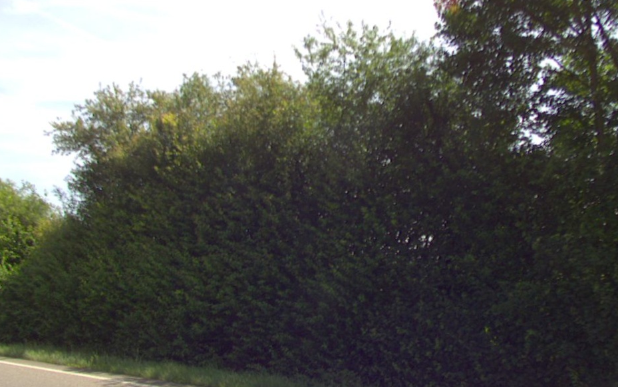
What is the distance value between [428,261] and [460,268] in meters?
0.49

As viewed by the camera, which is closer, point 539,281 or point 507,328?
point 539,281

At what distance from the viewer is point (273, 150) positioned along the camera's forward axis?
39.6 feet

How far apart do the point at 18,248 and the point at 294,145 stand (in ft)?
34.5

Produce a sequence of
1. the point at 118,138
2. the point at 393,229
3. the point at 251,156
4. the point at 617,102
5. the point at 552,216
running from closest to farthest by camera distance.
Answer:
the point at 617,102 → the point at 552,216 → the point at 393,229 → the point at 251,156 → the point at 118,138

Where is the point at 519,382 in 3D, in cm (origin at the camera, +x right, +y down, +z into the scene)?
(273, 236, 846)

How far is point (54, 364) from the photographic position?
11.1 meters

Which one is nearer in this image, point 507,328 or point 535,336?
point 535,336

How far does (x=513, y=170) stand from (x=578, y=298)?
197 cm

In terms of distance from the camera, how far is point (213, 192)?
41.9ft

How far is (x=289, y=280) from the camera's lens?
1106 centimetres

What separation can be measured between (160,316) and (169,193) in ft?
9.12

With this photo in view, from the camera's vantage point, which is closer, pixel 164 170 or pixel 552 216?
pixel 552 216

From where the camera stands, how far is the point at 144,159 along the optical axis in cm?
1428

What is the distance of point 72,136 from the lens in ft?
53.2

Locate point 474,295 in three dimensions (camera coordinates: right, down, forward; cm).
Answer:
(232, 139, 925)

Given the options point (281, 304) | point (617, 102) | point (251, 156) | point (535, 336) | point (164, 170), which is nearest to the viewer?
point (535, 336)

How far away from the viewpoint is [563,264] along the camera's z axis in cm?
851

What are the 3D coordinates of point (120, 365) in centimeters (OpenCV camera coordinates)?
(-321, 283, 1100)

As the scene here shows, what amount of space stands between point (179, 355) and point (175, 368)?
61.0 inches

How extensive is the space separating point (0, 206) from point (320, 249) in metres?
12.8

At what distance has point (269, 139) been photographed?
12035 millimetres

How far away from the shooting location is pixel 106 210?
14683 mm
